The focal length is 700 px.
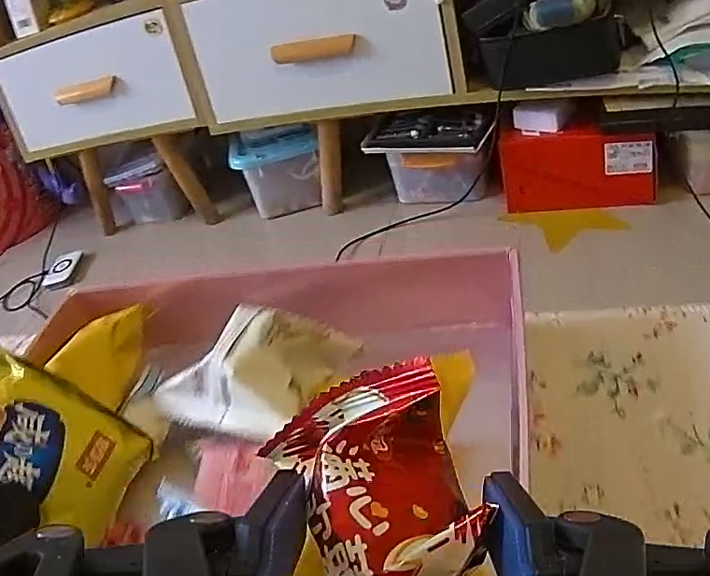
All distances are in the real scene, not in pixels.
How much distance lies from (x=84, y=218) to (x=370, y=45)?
0.716m

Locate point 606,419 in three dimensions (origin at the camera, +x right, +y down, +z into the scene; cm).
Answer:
(10.7, 5.6, 28.0)

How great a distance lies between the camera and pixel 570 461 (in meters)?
0.268

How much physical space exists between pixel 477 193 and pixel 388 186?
165 mm

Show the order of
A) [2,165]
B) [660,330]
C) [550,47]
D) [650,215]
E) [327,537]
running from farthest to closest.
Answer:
[2,165] → [650,215] → [550,47] → [660,330] → [327,537]

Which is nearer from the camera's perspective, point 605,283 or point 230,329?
point 230,329

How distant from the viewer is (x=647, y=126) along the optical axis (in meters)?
0.886

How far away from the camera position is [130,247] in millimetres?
1198

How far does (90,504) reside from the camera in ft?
0.688

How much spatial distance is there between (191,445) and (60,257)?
40.77 inches

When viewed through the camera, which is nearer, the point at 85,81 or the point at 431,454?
the point at 431,454

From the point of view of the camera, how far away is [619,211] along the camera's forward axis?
95.7cm

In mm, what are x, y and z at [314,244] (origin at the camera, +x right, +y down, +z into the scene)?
(-63, -68, 1072)

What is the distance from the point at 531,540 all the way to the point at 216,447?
203mm

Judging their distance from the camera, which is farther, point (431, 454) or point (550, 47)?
point (550, 47)

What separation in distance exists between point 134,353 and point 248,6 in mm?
704

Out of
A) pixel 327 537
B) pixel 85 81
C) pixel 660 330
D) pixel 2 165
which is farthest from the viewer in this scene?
pixel 2 165

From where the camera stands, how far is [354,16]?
0.884 metres

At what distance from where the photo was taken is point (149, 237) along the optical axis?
47.51 inches

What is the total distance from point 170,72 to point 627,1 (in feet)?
2.198

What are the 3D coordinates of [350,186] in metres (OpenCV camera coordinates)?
(-0.008, -0.168, 1.143)

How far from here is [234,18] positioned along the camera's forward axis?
91.5cm

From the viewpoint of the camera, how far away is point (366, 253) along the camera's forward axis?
3.360ft
